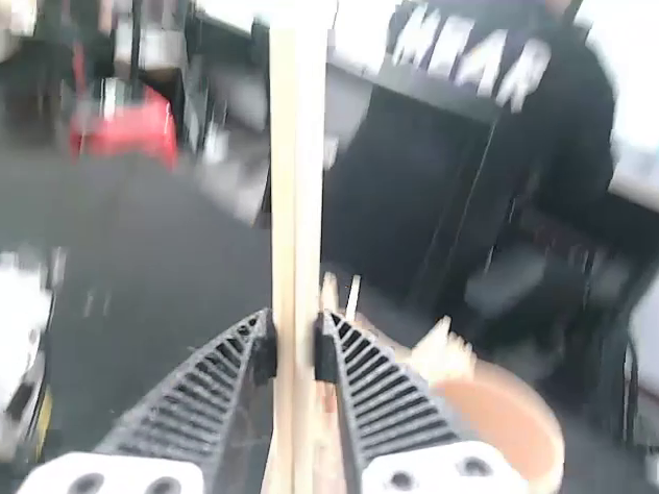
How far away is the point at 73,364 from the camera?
41.1 centimetres

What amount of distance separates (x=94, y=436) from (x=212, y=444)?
34.0cm

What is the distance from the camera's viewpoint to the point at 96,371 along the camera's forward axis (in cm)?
41.0

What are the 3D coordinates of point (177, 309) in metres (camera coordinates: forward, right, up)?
(0.489, -0.157, -0.064)

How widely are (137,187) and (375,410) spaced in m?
0.642

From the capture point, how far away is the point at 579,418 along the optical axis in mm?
486

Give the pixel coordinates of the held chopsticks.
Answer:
(295,151)

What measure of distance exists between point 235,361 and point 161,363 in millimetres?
362

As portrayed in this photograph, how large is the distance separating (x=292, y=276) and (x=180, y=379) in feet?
0.119

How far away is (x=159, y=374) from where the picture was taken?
42.0 centimetres

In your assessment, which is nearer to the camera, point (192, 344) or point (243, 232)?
point (192, 344)

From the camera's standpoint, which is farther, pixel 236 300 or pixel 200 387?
pixel 236 300

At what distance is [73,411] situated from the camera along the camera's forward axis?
0.376 meters

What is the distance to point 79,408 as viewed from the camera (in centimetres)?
37.9

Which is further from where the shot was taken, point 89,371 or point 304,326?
point 89,371

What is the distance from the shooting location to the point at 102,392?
15.55 inches

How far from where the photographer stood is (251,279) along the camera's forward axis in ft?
1.806

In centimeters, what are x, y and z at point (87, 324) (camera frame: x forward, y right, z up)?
(44.9, -23.0, -7.4)
